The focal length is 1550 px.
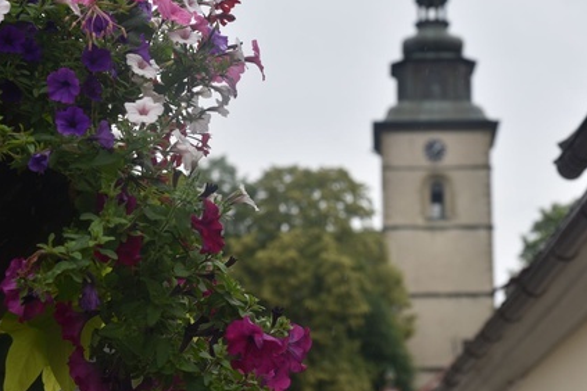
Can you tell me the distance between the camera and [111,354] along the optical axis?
2.75 metres

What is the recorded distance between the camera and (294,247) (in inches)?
1714

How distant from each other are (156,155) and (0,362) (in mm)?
22715

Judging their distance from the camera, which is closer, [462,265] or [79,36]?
[79,36]

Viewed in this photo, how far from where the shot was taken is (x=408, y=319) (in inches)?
2038

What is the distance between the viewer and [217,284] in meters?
2.77

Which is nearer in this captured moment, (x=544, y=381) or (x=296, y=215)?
(x=544, y=381)

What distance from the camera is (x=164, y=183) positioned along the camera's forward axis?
2.76 meters

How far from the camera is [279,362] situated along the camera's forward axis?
282cm

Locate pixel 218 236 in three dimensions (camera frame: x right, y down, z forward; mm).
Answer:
(-134, 73, 2785)

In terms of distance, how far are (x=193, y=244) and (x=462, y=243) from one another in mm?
63351

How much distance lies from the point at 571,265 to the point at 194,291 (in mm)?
4790

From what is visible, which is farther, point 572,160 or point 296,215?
point 296,215

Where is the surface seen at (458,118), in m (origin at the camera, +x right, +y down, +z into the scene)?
(7.17, -3.35, 67.13)

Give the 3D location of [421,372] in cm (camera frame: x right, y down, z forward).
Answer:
(502, 696, 6093)

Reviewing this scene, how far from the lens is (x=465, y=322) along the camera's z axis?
63.5 m

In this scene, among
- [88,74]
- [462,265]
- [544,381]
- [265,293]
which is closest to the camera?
[88,74]

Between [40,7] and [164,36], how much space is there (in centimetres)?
26

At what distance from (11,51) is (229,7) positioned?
52cm

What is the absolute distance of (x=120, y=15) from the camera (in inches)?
107

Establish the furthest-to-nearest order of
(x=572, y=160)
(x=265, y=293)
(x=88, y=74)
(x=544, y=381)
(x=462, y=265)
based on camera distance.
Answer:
(x=462, y=265)
(x=265, y=293)
(x=544, y=381)
(x=572, y=160)
(x=88, y=74)

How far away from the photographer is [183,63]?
285 cm

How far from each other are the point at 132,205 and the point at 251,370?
375mm
